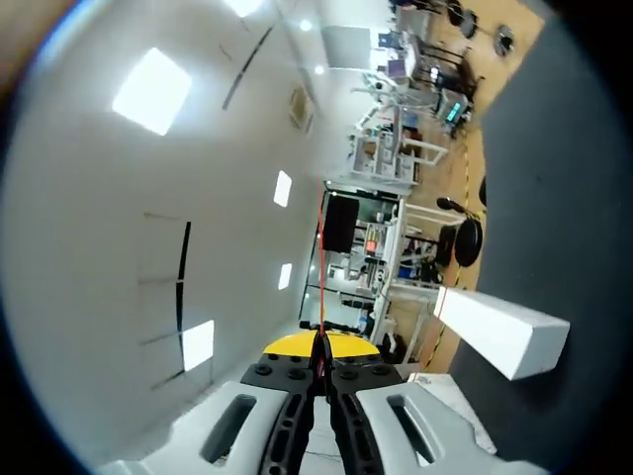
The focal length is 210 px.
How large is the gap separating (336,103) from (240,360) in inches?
246.32

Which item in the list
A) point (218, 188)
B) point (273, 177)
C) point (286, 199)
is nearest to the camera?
point (218, 188)

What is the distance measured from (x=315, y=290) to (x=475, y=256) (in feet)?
17.618

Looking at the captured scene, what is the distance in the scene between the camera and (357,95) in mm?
4394

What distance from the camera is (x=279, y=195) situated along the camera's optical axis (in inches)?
144.74

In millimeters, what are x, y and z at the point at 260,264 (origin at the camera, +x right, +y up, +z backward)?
(-1069, -392, -3510)

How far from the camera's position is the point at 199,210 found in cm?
183.6

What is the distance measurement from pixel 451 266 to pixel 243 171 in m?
2.737

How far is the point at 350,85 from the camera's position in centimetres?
439.9

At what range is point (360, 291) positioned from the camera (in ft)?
18.863

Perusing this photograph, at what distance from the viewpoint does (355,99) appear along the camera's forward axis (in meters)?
4.427

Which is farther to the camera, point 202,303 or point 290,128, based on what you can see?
point 290,128

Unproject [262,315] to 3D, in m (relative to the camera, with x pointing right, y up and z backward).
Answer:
(-1.201, -1.473, -3.915)

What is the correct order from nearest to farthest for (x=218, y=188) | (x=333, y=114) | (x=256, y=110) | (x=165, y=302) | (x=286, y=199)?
(x=165, y=302) < (x=218, y=188) < (x=256, y=110) < (x=286, y=199) < (x=333, y=114)

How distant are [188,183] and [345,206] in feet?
5.353

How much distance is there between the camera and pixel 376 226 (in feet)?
7.012

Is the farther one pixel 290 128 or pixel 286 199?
pixel 286 199

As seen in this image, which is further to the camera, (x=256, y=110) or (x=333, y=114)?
(x=333, y=114)

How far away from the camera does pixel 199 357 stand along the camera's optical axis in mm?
2033

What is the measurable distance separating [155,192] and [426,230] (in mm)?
3537

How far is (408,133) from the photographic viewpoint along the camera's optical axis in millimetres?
3892

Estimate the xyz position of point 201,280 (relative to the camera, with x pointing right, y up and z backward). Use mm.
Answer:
(-1362, -433, -2045)

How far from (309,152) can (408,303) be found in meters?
3.999
